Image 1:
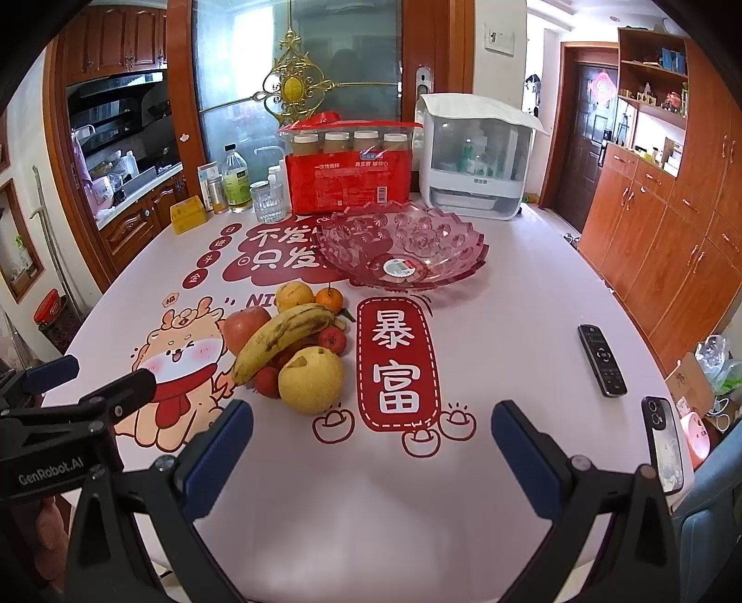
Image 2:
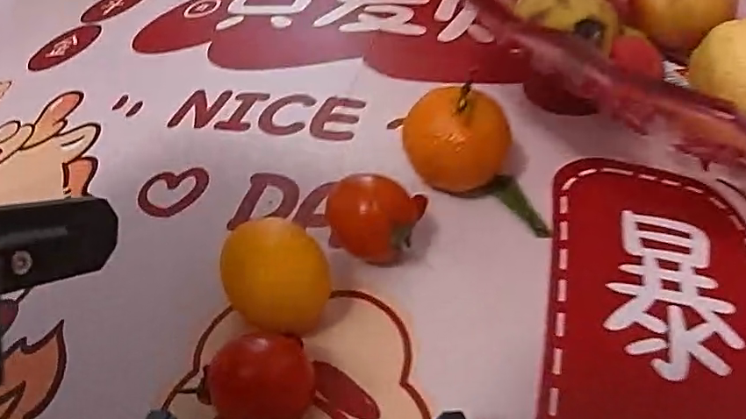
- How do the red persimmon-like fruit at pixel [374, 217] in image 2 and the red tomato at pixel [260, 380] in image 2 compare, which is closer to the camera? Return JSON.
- {"value": "red tomato"}
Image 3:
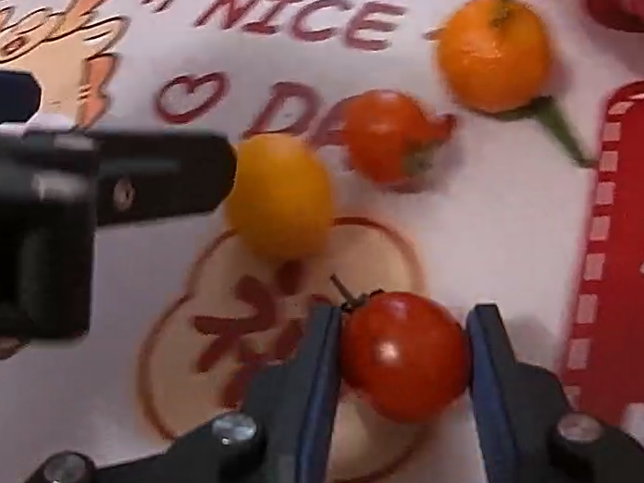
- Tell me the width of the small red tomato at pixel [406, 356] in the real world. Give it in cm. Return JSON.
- {"value_cm": 2.5}
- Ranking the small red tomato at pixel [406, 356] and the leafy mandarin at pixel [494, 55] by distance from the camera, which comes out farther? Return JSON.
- {"value": "leafy mandarin"}
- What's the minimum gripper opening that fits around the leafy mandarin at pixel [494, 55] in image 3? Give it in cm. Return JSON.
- {"value_cm": 3.7}
